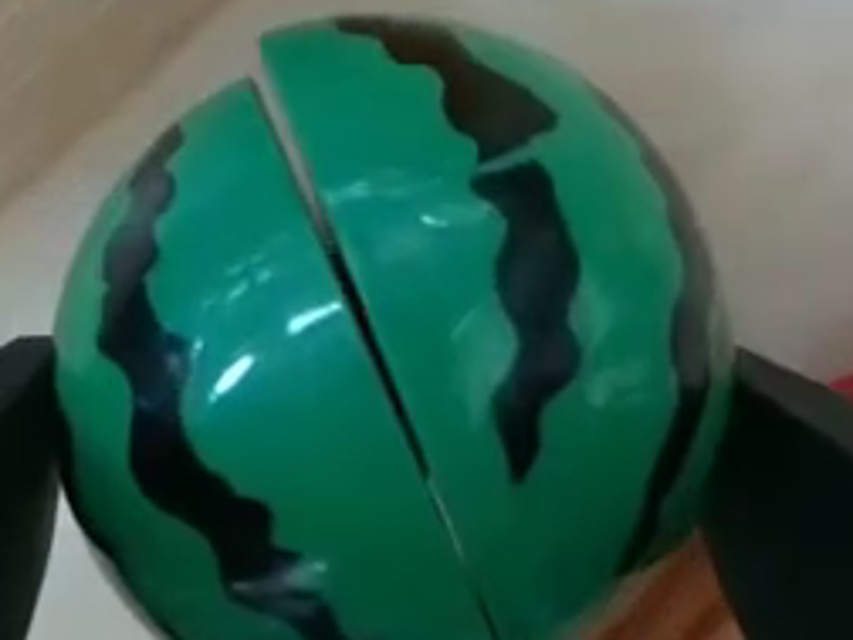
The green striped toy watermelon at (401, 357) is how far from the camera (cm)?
7.7 cm.
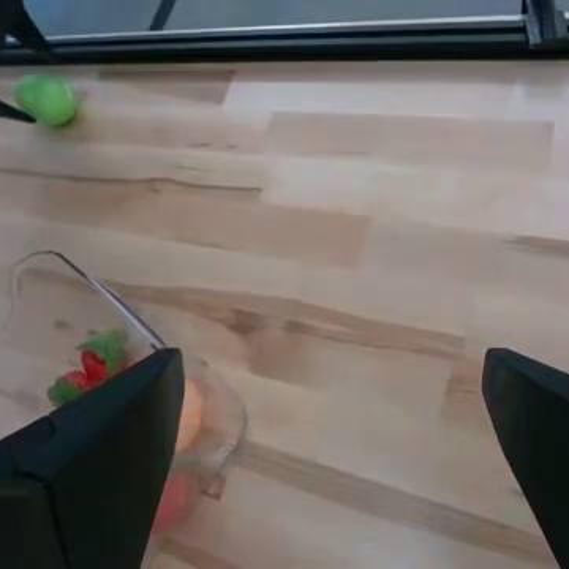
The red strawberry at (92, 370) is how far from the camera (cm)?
38.1 cm.
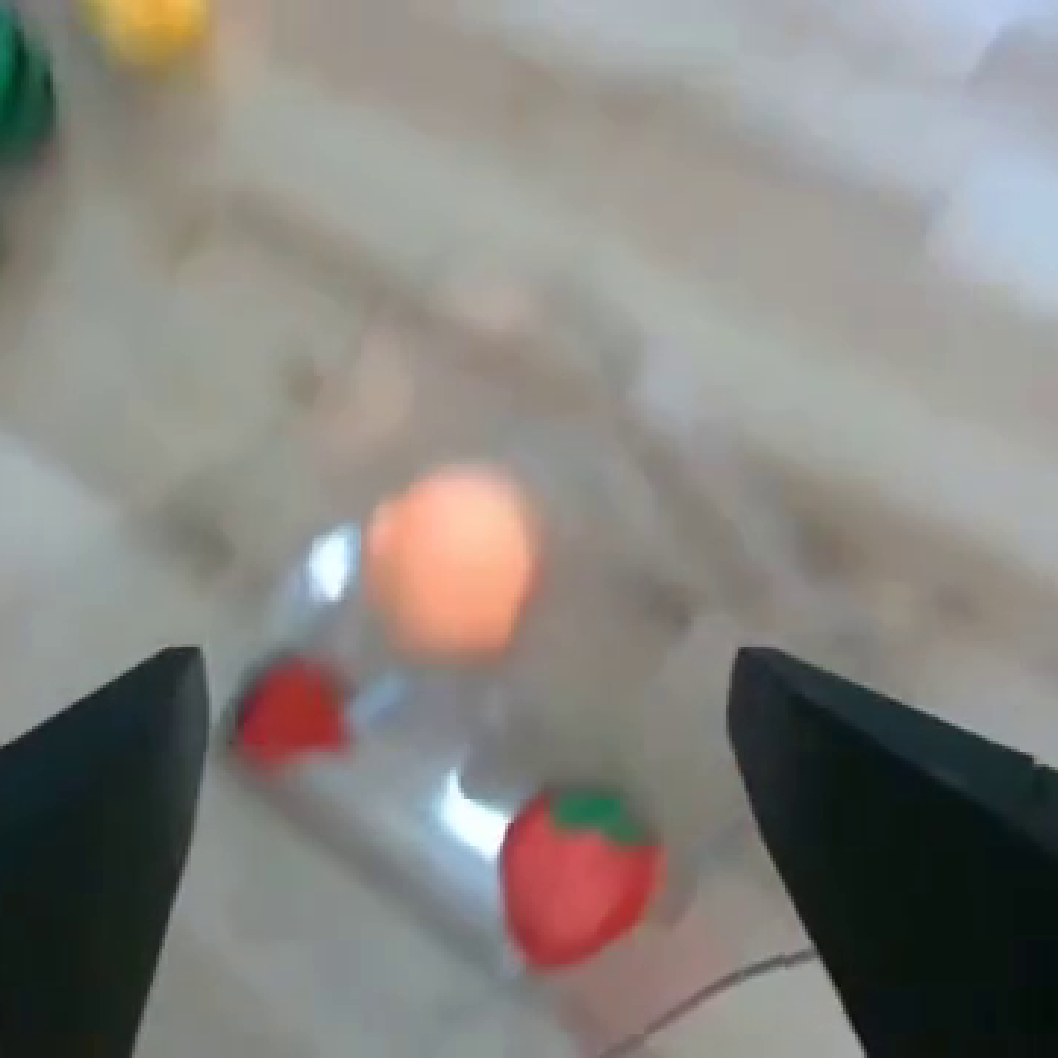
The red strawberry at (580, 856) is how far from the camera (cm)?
25.3 cm.
